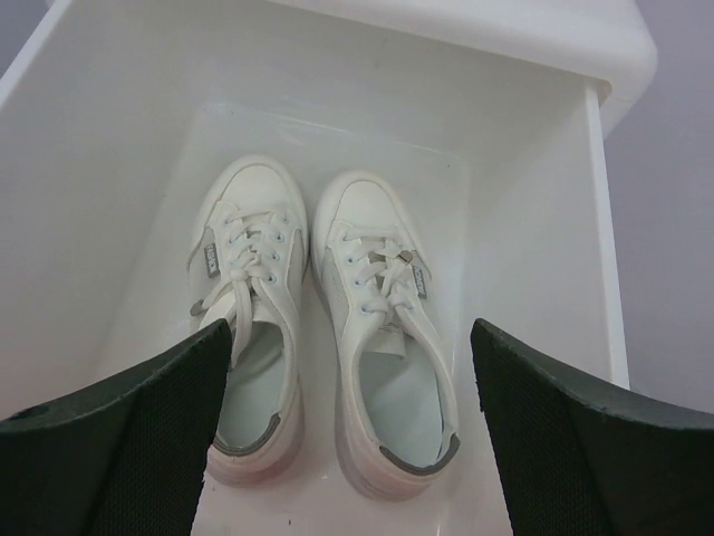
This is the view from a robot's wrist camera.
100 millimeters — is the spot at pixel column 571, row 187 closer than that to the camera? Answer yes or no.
No.
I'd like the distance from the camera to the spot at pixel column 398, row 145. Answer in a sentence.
The camera sees the spot at pixel column 398, row 145 at a depth of 409 millimeters.
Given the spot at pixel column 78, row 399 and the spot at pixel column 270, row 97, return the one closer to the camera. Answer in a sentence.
Comparing the spot at pixel column 78, row 399 and the spot at pixel column 270, row 97, the smaller distance from the camera belongs to the spot at pixel column 78, row 399.
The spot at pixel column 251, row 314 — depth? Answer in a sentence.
The spot at pixel column 251, row 314 is at a depth of 248 millimeters.
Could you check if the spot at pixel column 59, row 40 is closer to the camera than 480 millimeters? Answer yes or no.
Yes.
